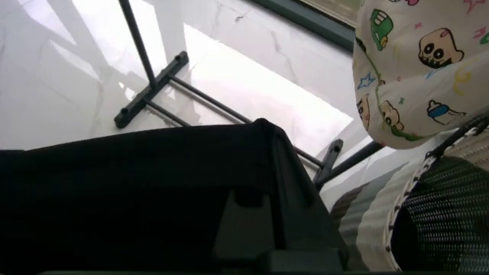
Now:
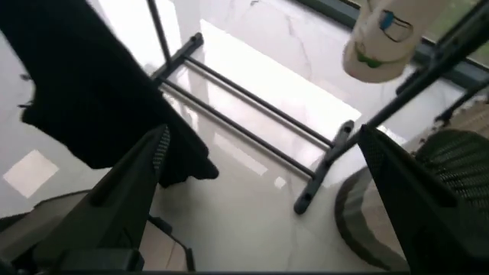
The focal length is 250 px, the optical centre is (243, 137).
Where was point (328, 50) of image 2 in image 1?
[314, 66]
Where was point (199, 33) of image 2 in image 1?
[184, 52]
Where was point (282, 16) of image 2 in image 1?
[267, 32]
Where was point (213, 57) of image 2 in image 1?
[199, 76]
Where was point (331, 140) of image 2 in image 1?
[321, 160]
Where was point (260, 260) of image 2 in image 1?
out of view
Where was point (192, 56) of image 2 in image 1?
[177, 75]
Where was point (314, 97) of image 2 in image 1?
[302, 115]
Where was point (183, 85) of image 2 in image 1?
[169, 104]
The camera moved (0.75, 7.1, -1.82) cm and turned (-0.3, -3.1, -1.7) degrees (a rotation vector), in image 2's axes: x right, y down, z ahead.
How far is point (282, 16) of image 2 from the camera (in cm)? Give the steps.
Match in image 1: (267, 32)
Lens distortion: small
With the camera's turn undone = (267, 32) rotated by (0.3, 3.1, 1.7) degrees = (284, 31)
Parallax in y = 31 - 16 = 15 px
Pixels from centre = 31 - 137 = -106 px
Depth = (focal length * move down - pixels from centre * move ahead) / parallax = (250 * 7.1 - (-106) * (-1.82)) / 15 = (1775 - 192.92) / 15 = 1582.08 / 15 = 105.5 cm
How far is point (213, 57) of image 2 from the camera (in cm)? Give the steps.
Match in image 1: (199, 76)
Lens distortion: small
With the camera's turn undone = (199, 76) rotated by (0.3, 3.1, 1.7) degrees = (215, 74)
Parallax in y = 74 - 57 = 17 px
Pixels from centre = 74 - 137 = -63 px
Depth = (focal length * move down - pixels from centre * move ahead) / parallax = (250 * 7.1 - (-63) * (-1.82)) / 17 = (1775 - 114.66) / 17 = 1660.34 / 17 = 97.7 cm
